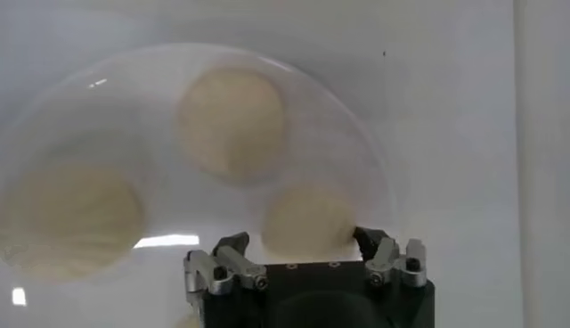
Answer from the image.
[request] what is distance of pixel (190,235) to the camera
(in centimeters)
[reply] Roughly 24.5 cm
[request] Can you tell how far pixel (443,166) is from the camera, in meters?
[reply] Roughly 0.300 m
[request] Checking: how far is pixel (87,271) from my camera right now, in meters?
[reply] Roughly 0.223 m
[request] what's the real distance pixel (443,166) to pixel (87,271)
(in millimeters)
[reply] Roughly 331 mm
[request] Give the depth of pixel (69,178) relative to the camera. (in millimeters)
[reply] Roughly 217 mm
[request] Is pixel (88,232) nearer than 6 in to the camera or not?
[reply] Nope
